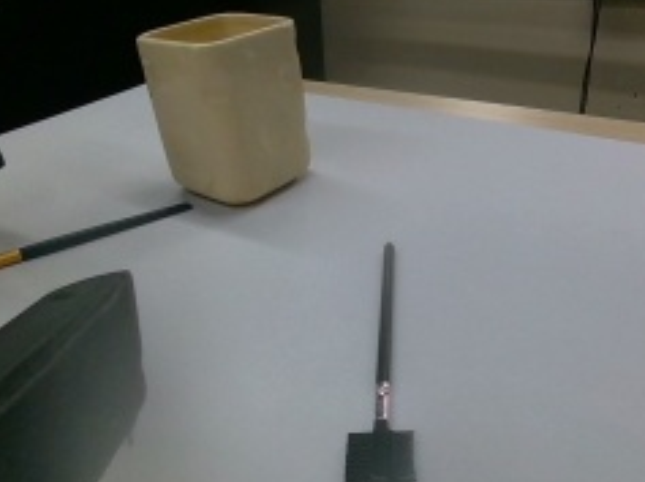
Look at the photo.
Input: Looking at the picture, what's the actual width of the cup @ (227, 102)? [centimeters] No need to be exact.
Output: Roughly 10 cm
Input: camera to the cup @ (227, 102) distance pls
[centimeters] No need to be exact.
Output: Roughly 36 cm
